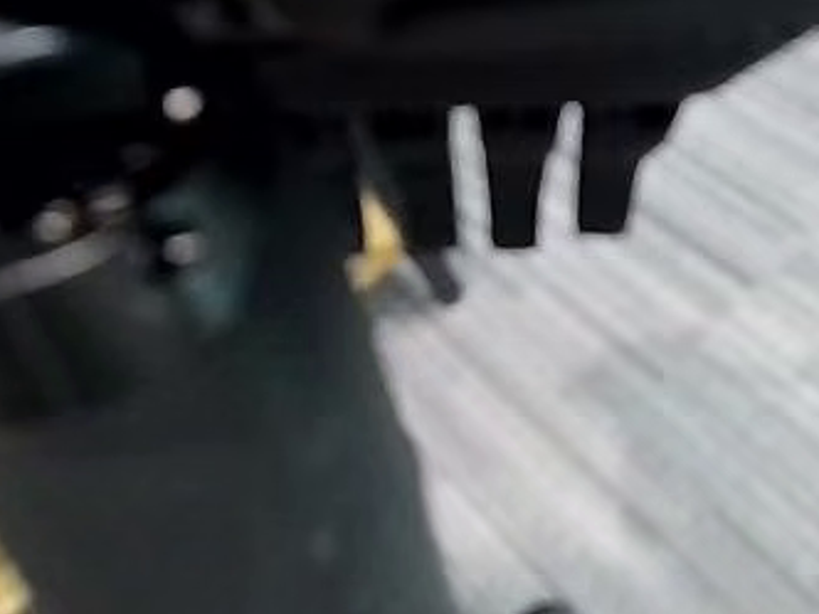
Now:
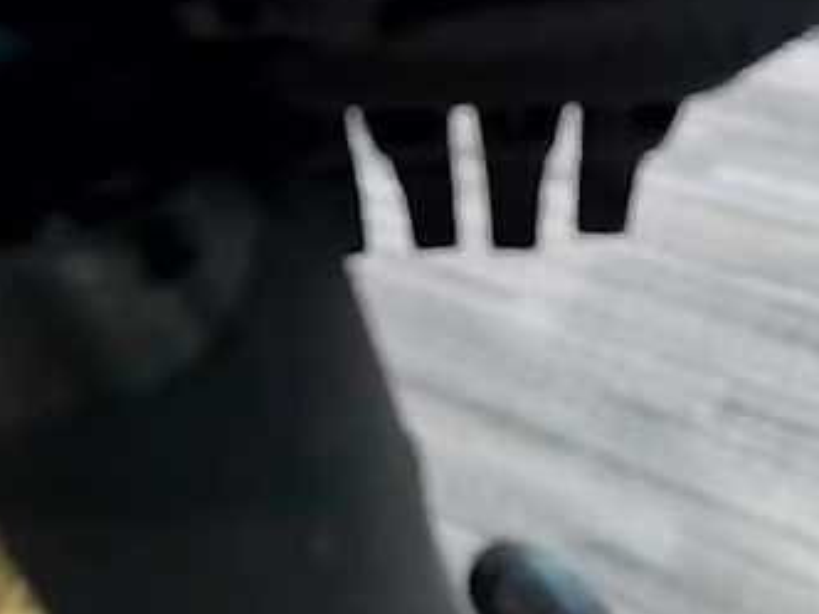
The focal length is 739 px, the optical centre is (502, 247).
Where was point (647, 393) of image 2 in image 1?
[756, 523]
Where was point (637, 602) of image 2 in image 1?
out of view
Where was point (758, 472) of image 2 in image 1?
out of view
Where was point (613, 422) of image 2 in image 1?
[712, 536]
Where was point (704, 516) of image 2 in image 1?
out of view
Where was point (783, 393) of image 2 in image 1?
out of view
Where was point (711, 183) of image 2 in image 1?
out of view
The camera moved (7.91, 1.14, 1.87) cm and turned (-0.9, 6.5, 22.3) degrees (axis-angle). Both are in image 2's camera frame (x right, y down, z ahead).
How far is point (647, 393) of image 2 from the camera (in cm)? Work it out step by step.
Match in image 1: (756, 523)
Lens distortion: small
Without the rotation = (756, 523) rotated by (0.9, -6.5, -22.3) degrees = (745, 404)
Parallax in x = 745 - 647 = 98 px
Pixels from centre = 745 - 502 = 243 px
Depth = (focal length × move right - pixels from centre × move ahead) / parallax = (739 × 7.91 - 243 × 1.87) / 98 = (5845.49 - 454.41) / 98 = 5391.08 / 98 = 55.0 cm
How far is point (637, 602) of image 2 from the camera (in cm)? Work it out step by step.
Match in image 1: out of view, so can't triangulate
Depth by eye ≈ 51.4 cm
